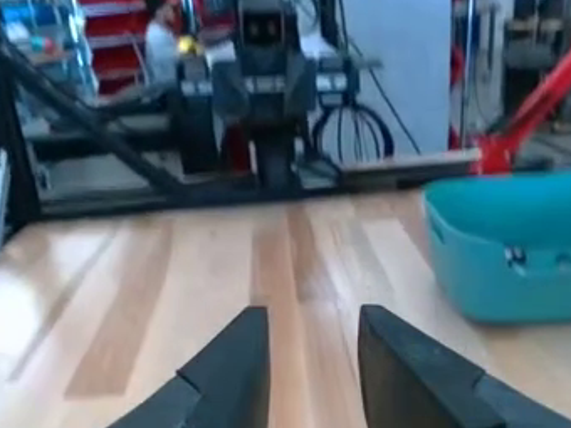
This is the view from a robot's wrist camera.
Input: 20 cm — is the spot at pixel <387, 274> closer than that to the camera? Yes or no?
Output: No
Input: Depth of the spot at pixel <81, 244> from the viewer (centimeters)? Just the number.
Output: 66.8
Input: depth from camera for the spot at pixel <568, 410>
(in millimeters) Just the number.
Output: 333
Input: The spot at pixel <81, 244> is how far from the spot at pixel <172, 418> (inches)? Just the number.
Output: 25.7
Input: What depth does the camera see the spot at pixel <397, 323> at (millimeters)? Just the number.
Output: 95
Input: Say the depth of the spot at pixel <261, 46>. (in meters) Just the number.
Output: 0.575
